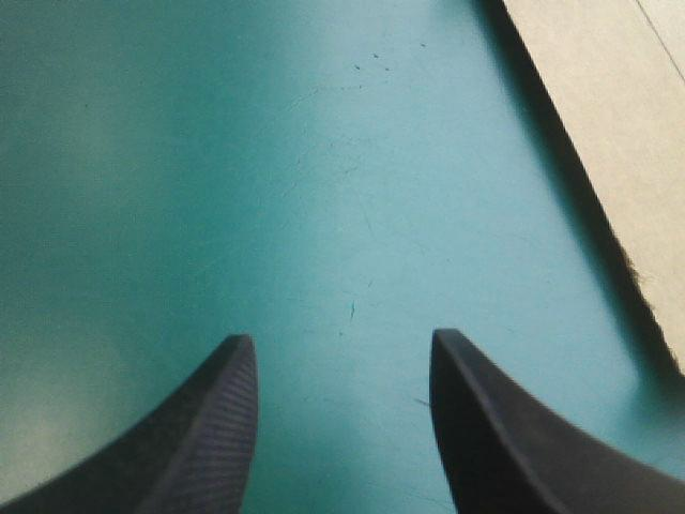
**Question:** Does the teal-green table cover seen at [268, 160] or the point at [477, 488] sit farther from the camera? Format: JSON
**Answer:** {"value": "teal-green table cover seen at [268, 160]"}

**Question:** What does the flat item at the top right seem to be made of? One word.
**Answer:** Cardboard

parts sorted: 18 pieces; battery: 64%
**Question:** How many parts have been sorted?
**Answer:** 18 pieces

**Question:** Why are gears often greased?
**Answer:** Grease cuts friction and wear where the teeth rub together.

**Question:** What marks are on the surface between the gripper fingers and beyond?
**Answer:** It has scattered small dark scratches and nicks.

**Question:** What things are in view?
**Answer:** Two dark gripper fingers, a teal surface, a flat brown piece

